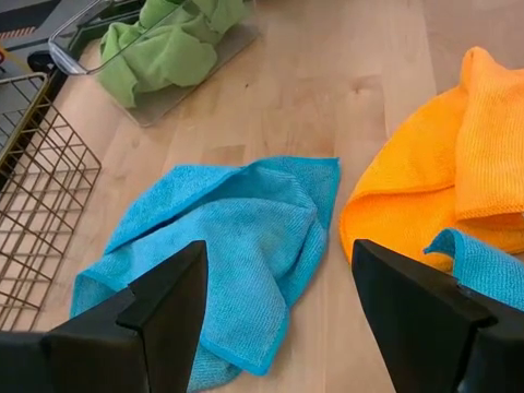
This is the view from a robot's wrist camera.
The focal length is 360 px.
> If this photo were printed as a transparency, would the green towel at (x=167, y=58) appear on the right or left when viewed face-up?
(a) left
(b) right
a
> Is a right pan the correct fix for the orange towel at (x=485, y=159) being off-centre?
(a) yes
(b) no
a
